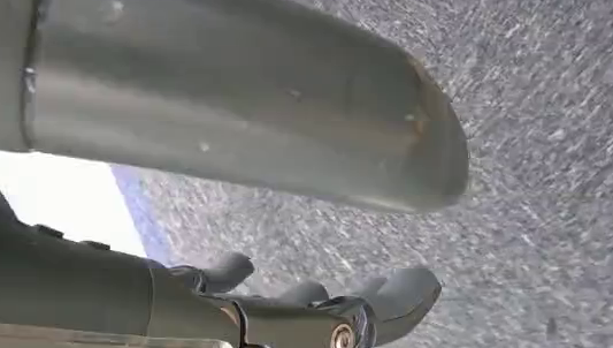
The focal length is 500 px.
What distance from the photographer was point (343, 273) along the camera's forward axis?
982 millimetres

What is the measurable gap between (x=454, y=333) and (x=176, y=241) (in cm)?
84.5

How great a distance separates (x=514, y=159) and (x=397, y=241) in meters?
0.25

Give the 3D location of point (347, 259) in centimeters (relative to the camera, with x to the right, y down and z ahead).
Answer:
(8.0, 16.6, 97.6)

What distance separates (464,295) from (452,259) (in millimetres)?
59

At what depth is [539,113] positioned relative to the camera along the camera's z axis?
0.73 m

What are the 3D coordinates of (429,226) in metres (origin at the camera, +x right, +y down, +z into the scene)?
(0.209, 0.089, 0.851)

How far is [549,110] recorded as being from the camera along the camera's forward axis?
718 millimetres

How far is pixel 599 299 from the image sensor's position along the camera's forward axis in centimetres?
67.4

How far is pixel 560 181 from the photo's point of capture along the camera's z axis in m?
0.71

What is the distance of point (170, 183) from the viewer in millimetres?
1415

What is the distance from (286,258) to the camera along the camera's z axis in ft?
3.58

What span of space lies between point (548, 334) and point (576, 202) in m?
0.20

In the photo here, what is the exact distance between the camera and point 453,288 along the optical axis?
2.688 feet

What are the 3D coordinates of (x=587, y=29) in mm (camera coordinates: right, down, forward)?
(389, -201, 683)

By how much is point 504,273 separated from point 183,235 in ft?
2.91

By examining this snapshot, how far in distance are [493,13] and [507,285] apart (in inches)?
16.61

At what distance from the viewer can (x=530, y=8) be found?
73.7 cm
